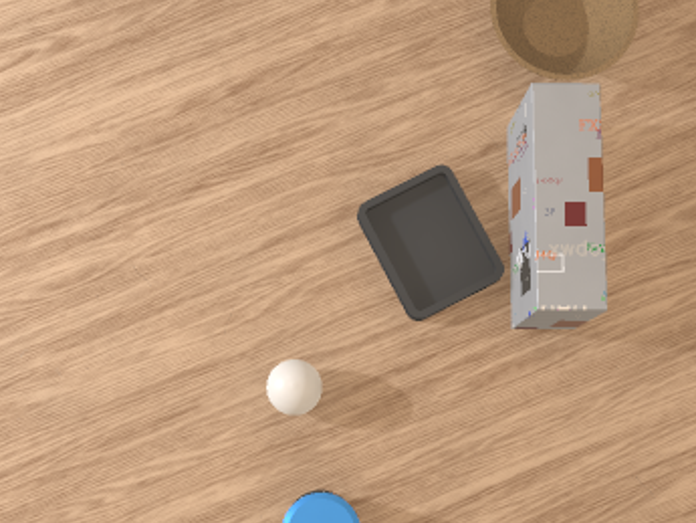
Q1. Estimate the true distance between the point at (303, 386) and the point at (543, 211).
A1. 220 millimetres

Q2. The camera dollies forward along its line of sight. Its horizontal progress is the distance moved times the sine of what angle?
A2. 10°

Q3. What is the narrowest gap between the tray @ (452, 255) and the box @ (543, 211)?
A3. 7 millimetres

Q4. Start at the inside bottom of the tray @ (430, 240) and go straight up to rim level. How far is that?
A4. 10 millimetres

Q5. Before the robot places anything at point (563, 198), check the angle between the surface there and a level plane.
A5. 0°

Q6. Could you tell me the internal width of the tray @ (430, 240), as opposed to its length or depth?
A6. 72 millimetres

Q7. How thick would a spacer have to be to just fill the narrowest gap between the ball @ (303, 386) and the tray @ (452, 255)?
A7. 86 millimetres

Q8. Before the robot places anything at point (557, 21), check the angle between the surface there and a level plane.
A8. 0°

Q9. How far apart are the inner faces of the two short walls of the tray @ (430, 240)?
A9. 92 millimetres

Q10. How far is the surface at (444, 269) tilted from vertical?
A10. 90°

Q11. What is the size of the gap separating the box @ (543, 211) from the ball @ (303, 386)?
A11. 157 millimetres

